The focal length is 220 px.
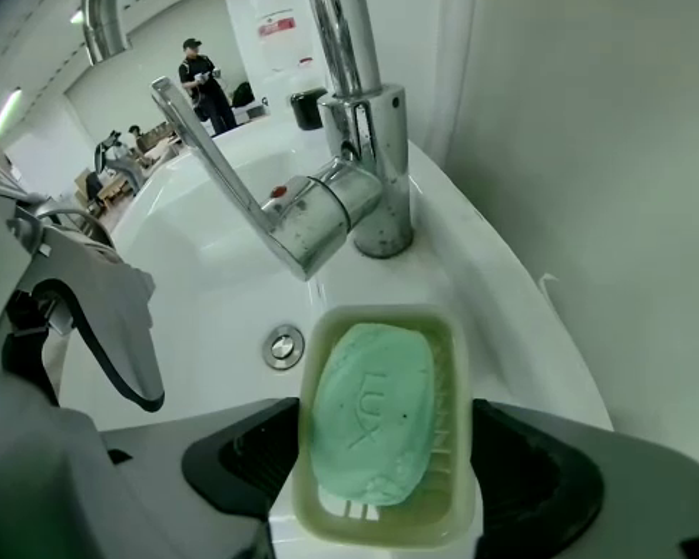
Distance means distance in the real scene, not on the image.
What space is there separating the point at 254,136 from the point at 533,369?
0.595 meters

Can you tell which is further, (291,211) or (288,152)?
(288,152)

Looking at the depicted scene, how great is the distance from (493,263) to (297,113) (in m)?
0.466

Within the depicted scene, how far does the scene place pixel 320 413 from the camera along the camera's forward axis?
81mm

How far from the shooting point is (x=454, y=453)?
0.062m

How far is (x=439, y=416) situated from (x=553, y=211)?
0.804ft

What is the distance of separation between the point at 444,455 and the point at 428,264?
12.2cm

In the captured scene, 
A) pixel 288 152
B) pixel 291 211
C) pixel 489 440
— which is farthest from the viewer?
pixel 288 152

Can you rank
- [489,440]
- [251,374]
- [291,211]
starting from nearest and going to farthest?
[489,440], [291,211], [251,374]

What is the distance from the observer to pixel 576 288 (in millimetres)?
154

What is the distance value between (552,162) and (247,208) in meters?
0.273

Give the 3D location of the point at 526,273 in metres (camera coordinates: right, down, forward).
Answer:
(0.094, -0.005, 0.093)

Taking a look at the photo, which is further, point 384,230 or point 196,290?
point 196,290

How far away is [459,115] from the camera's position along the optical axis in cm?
27.6

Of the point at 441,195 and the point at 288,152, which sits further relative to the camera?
the point at 288,152

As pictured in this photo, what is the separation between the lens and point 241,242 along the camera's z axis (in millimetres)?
411

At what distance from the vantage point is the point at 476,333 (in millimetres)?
113

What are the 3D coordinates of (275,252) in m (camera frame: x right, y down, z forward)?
(-0.034, -0.012, 0.100)

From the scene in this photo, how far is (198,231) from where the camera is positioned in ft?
1.325

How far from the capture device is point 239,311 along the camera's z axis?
34.1 cm

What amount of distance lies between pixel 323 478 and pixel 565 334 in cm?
13.0

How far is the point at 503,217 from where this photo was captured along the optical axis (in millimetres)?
252

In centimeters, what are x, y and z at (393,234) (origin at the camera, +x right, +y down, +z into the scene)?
(3.1, -3.3, 15.2)
